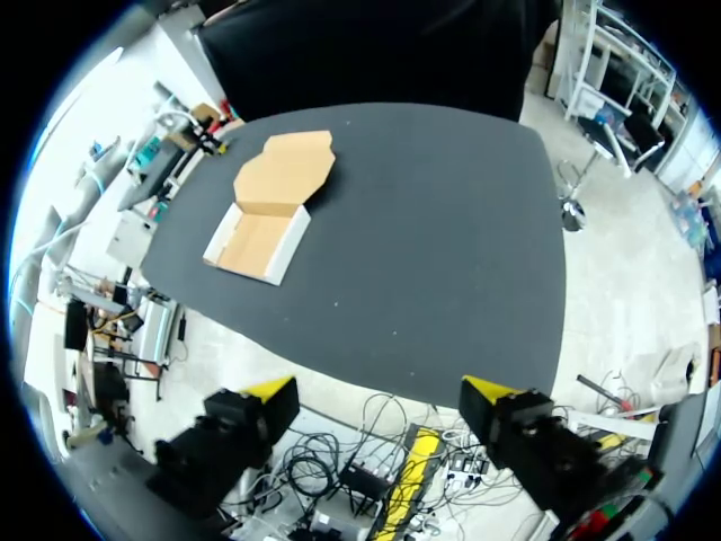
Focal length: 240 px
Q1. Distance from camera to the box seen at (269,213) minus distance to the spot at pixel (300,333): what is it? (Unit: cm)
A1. The box seen at (269,213) is farther by 8.0cm.

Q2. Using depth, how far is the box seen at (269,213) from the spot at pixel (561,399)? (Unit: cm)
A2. Roughly 141.6cm in a straight line.

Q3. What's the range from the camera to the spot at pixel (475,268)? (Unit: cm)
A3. Somewhere near 33.6cm.

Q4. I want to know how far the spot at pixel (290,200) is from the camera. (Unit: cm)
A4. It's 38.8cm away.

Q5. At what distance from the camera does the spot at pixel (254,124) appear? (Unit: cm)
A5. Its depth is about 64.7cm.

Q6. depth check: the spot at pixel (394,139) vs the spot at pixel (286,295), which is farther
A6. The spot at pixel (394,139) is deeper.

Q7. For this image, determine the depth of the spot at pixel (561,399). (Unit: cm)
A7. About 82.6cm from the camera.

